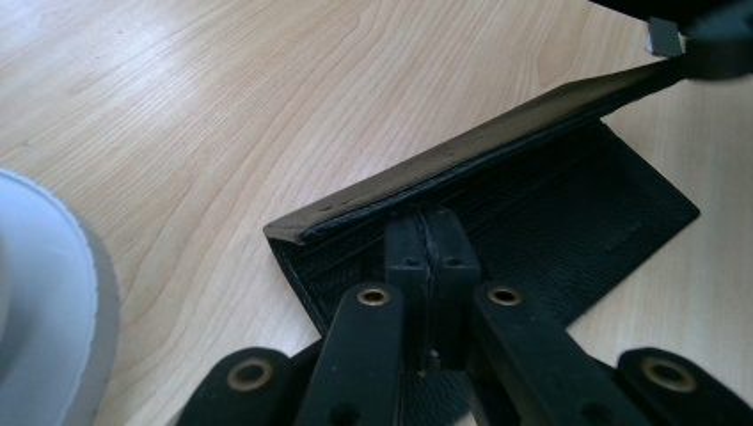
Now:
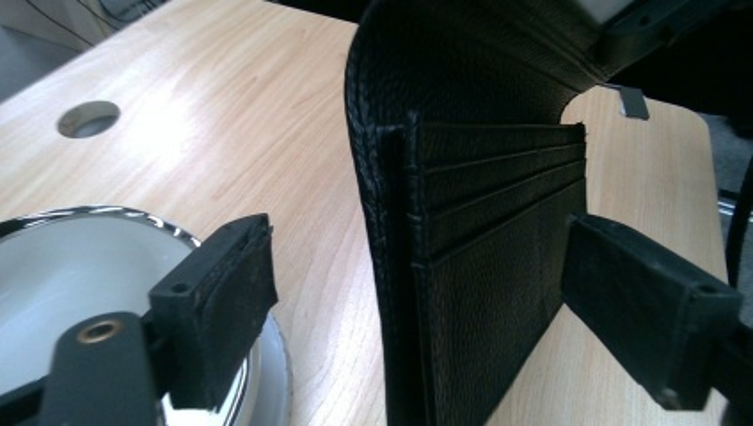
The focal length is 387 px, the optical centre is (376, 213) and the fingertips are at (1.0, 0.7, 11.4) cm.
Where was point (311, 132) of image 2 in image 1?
[232, 23]
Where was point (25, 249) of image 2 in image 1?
out of view
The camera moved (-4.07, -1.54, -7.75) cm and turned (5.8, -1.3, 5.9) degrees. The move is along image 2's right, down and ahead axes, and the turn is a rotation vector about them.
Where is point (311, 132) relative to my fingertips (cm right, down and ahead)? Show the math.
In image 1: (232, 23)
Lens distortion: small
Without the rotation = (232, 23) rotated by (-5.8, 1.3, -5.9) degrees = (232, 85)
Shift in x = 232 - 311 = -79 px
Pixels from centre = 232 - 376 = -144 px
Depth = (focal length * move right - pixels from centre * move ahead) / shift = (387 * (-4.07) - (-144) * (-7.75)) / (-79) = (-1575.09 - 1116) / (-79) = -2691.09 / (-79) = 34.1 cm
Right of the camera = (x - centre x) * depth / focal length = (311 - 376) * 34.1 / 387 = -5.7 cm
Down from the camera = (y - centre y) * depth / focal length = (132 - 213) * 34.1 / 387 = -7.1 cm
From the fingertips = (right, down, depth) - fingertips = (-5.7, -7.1, 34.1) - (1.0, 0.7, 11.4) = (-6.7, -7.8, 22.7) cm
If I closed now, would that point be between the fingertips? no
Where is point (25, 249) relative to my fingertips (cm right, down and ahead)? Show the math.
In image 1: out of view, so can't triangulate
Estimated depth ~ 14.1 cm
Right of the camera = (x - centre x) * depth / focal length = (25 - 376) * 14.1 / 387 = -12.8 cm
Down from the camera = (y - centre y) * depth / focal length = (249 - 213) * 14.1 / 387 = 1.3 cm
From the fingertips = (right, down, depth) - fingertips = (-12.8, 1.3, 14.1) - (1.0, 0.7, 11.4) = (-13.8, 0.6, 2.7) cm
If I closed now, would that point be between the fingertips? no
